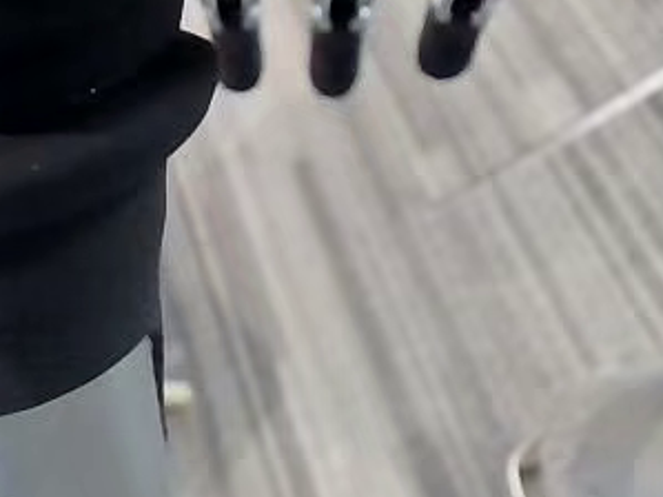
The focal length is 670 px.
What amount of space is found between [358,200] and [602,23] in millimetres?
299

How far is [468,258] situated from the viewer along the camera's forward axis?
0.64 metres

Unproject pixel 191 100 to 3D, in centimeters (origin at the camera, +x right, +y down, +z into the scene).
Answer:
(-1.3, -1.4, 6.2)

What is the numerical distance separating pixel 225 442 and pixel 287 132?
0.36 m

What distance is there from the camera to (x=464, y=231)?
64.9 cm

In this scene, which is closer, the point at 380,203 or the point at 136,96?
the point at 136,96

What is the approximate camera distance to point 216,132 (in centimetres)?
86.4

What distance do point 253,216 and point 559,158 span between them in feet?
1.21

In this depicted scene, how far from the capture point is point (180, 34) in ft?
0.21

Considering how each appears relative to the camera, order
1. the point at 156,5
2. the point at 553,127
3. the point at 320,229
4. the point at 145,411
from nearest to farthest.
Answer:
1. the point at 156,5
2. the point at 145,411
3. the point at 553,127
4. the point at 320,229

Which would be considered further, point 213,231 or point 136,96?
point 213,231

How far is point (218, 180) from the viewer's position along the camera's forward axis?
85.0 cm

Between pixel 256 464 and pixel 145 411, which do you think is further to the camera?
pixel 256 464

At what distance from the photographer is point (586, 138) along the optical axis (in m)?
0.59

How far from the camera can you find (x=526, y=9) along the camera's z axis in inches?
25.10

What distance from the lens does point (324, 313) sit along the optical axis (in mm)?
734

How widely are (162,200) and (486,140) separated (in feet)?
1.99

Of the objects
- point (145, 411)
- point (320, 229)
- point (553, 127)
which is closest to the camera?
point (145, 411)

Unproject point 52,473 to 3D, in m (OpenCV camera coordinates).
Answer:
(-0.028, 0.022, 0.070)

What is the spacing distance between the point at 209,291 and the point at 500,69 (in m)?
0.43

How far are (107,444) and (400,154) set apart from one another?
0.65 meters

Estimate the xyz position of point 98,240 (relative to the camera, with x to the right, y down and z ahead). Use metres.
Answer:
(-0.021, -0.001, 0.061)

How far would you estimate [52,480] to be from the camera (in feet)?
0.23
